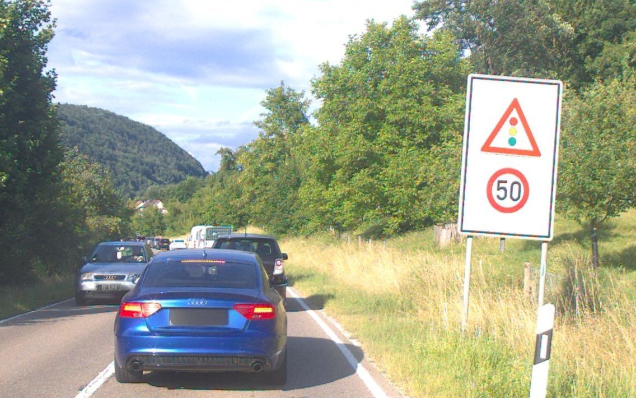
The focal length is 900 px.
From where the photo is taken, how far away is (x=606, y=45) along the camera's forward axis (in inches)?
2694

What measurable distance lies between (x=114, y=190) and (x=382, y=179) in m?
14.5

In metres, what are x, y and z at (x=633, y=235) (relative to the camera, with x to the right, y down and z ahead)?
(11.57, 1.29, 33.72)

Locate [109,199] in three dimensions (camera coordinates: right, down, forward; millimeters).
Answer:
(-11465, 52, 49258)

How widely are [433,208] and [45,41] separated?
2359 cm

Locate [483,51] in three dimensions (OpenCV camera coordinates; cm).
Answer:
(1311, -1106, 7286)

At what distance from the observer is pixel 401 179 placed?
46.9m

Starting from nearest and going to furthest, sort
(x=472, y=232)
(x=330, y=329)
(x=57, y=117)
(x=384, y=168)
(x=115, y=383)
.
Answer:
(x=115, y=383) < (x=472, y=232) < (x=330, y=329) < (x=57, y=117) < (x=384, y=168)

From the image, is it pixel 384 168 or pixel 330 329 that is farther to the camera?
pixel 384 168

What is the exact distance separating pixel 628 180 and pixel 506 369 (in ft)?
46.0

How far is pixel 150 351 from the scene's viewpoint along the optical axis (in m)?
8.58

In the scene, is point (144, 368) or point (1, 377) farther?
point (1, 377)

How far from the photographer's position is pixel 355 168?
4867cm

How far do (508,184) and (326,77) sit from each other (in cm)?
3971

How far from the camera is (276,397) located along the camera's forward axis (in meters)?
8.74

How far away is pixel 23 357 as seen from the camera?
11160 mm

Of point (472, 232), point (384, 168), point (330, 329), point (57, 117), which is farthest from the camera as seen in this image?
point (384, 168)

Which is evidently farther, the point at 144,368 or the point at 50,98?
the point at 50,98

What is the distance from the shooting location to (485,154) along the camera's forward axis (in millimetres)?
12019

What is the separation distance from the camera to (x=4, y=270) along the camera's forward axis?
2644 cm

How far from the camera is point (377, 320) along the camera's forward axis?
1592cm

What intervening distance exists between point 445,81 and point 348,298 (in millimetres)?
32304

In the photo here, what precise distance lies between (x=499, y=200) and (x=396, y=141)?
124 ft
